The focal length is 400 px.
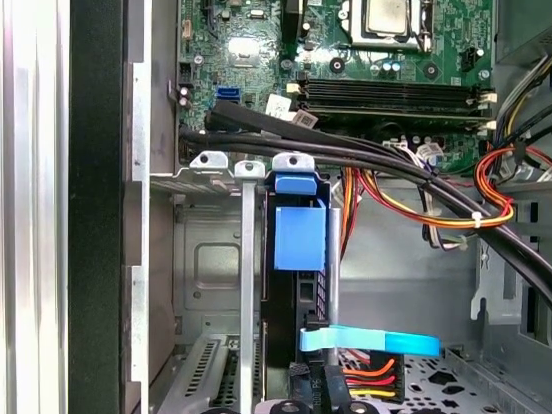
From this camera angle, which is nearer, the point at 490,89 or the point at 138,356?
the point at 138,356

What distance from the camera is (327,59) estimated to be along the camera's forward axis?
307 millimetres

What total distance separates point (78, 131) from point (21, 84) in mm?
226

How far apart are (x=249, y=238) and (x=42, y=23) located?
10.95 inches

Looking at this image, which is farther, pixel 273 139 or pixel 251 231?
pixel 273 139

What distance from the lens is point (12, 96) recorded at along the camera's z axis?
318 millimetres

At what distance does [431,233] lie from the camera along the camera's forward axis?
0.263 m

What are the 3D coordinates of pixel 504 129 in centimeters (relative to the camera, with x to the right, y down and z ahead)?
(17.8, -6.0, 30.1)

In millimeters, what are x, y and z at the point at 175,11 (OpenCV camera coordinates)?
(-74, -145, 302)

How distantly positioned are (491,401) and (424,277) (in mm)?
109

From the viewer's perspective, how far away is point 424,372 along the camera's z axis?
28.2 centimetres

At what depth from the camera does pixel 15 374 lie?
315 mm

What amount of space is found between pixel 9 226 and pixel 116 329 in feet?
0.758

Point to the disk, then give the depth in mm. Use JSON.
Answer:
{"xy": [300, 239], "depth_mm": 162}

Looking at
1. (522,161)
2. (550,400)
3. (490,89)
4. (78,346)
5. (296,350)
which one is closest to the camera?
(78,346)

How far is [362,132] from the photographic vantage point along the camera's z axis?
289mm

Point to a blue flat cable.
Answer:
(373, 339)

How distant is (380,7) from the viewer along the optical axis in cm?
30.3

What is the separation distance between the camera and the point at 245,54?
0.305m
